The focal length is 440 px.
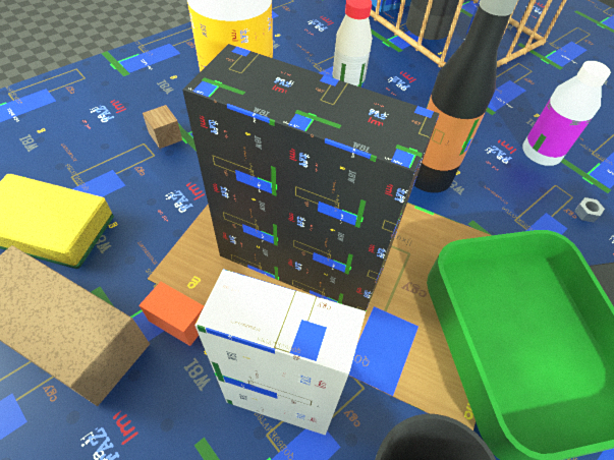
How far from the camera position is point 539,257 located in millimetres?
489

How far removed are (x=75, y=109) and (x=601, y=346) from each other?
2.231 ft

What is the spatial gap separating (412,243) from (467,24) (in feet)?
1.622

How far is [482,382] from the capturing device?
1.202 feet

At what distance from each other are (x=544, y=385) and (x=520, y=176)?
278 mm

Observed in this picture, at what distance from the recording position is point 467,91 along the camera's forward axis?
1.409ft

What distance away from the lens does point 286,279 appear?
0.452 meters

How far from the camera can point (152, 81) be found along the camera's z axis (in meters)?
0.643

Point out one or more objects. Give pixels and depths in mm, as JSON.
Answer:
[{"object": "bottle", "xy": [566, 115], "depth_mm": 523}, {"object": "sponge", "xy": [41, 220], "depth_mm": 457}, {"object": "nut", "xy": [589, 210], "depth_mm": 523}]

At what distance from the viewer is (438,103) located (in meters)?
0.456

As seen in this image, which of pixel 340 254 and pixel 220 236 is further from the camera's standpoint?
pixel 220 236

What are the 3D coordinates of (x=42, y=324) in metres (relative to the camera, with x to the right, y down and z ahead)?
(-0.214, 0.077, 0.365)

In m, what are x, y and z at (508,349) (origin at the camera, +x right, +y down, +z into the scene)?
(0.199, 0.118, 0.423)

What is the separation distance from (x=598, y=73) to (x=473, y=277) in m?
0.270

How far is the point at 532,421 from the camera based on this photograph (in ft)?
1.258

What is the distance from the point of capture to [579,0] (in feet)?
2.798
